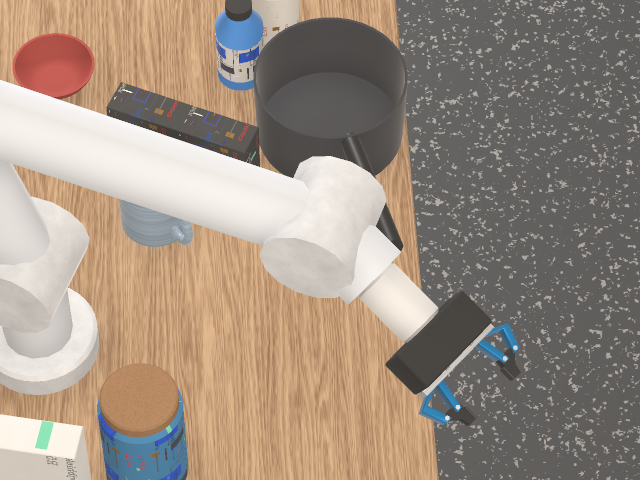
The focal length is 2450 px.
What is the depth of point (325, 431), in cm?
253.9
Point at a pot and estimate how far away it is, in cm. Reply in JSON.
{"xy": [331, 98], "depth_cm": 278.4}
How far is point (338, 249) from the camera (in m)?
2.311
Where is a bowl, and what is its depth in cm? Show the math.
Location: (54, 65)
Opposite edges: (17, 51), (90, 75)
Apparent span = sqrt((90 - 17)**2 + (75 - 51)**2) = 77 px
Real span ~ 8.8 cm
Depth = focal length * real span / apparent span = 2450 * 8.8 / 77 = 280.0 cm
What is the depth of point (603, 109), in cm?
396.6
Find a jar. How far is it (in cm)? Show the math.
Location: (142, 425)
Opposite edges: (99, 426), (183, 419)
Apparent span = sqrt((183 - 99)**2 + (426 - 419)**2) = 84 px
Real span ~ 8.2 cm
Depth = focal length * real span / apparent span = 2450 * 8.2 / 84 = 239.2 cm
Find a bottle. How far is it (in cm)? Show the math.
Location: (238, 44)
Opposite edges: (216, 45), (263, 45)
Apparent span = 263 - 216 = 47 px
Real span ~ 5.3 cm
Depth = focal length * real span / apparent span = 2450 * 5.3 / 47 = 276.3 cm
